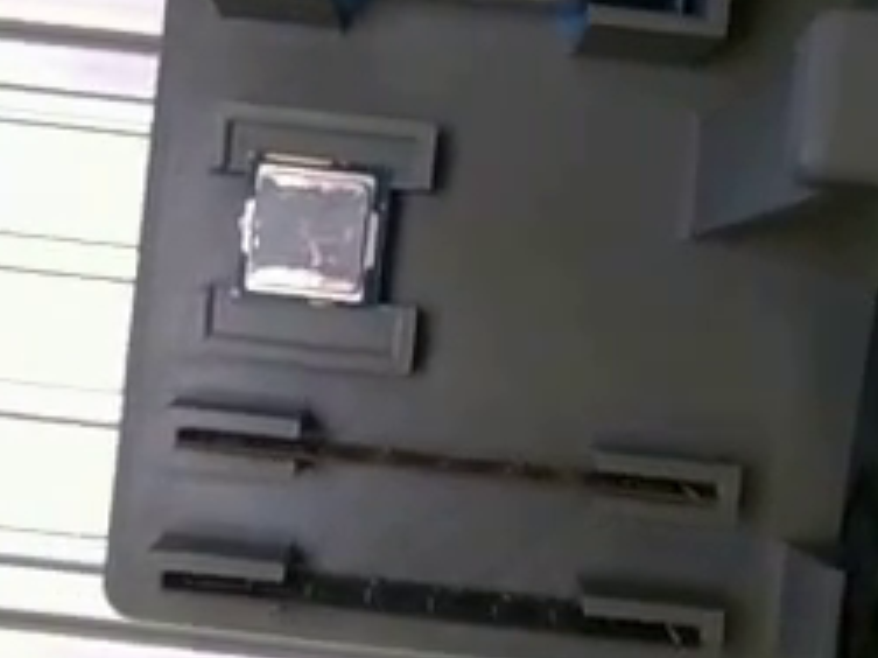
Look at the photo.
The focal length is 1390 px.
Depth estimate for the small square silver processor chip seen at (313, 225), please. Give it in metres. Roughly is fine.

about 0.35 m

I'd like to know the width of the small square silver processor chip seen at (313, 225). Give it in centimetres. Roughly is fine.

about 3 cm

